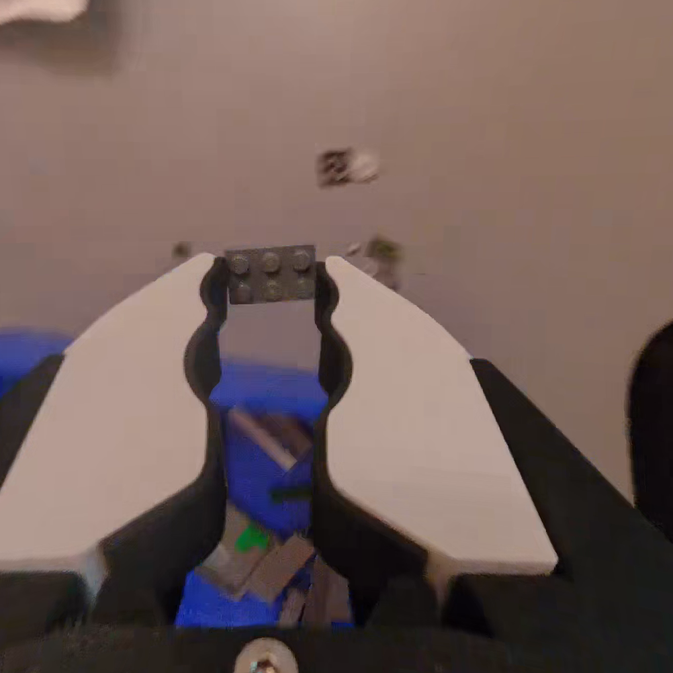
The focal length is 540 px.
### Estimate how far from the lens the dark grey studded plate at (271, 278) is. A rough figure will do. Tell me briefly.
I'd estimate 142 mm.

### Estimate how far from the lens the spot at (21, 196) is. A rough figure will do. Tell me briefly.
I'd estimate 297 mm.

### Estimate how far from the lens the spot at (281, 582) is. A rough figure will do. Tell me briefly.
I'd estimate 332 mm.

